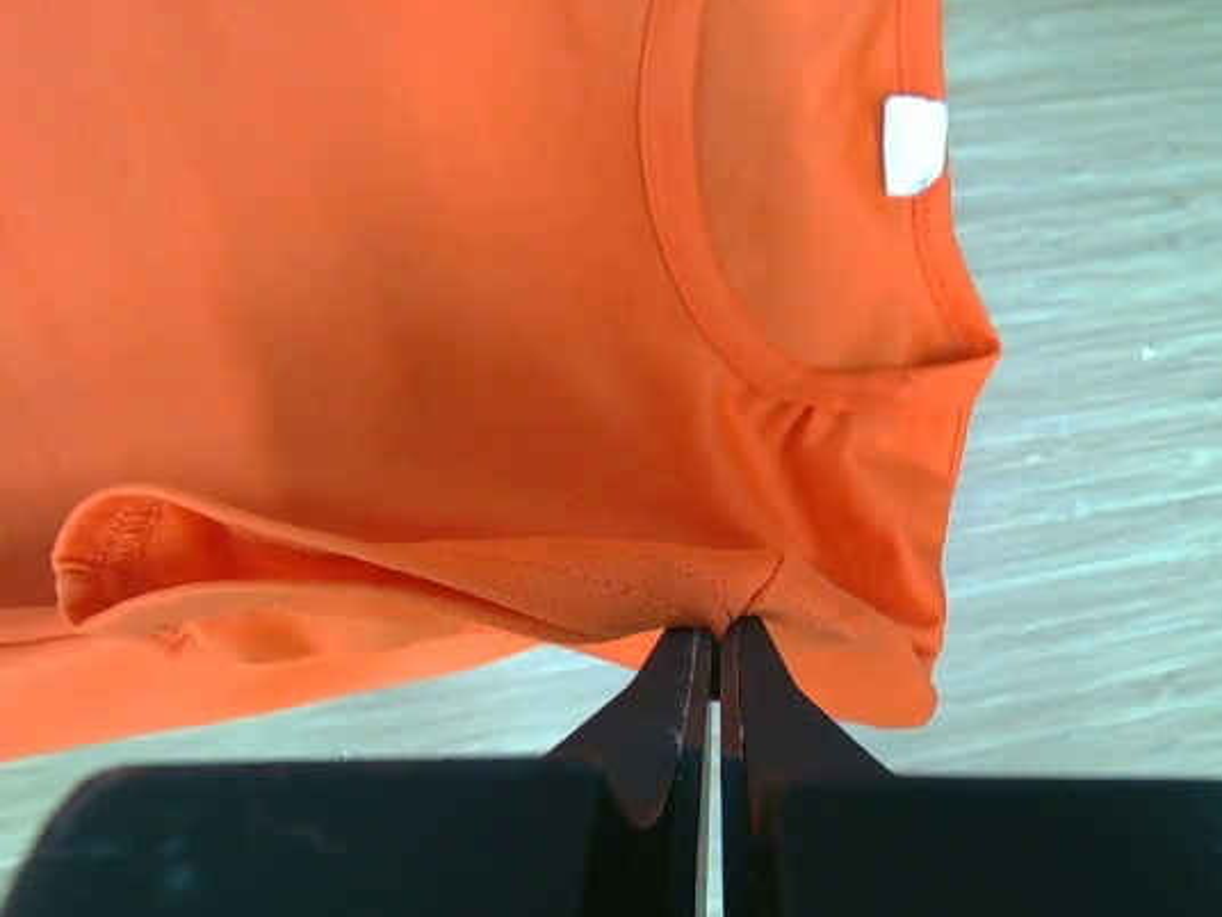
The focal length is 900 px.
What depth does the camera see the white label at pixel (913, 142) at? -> approximately 25.6 centimeters
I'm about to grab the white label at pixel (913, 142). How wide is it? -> approximately 1.8 centimeters
